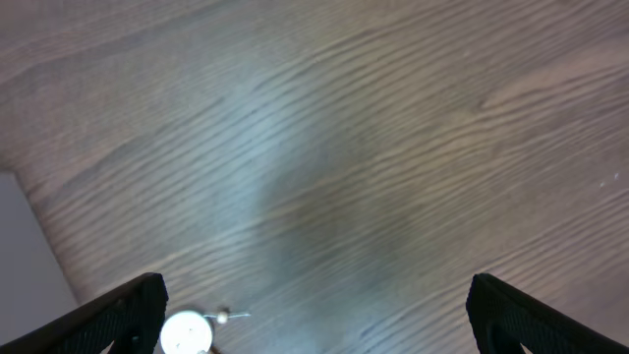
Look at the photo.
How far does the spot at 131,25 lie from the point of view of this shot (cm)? 31.0
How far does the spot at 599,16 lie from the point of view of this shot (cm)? 35.6
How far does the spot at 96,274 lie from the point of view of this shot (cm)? 31.4
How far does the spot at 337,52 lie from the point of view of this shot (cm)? 32.9
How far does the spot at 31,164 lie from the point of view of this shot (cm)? 30.5
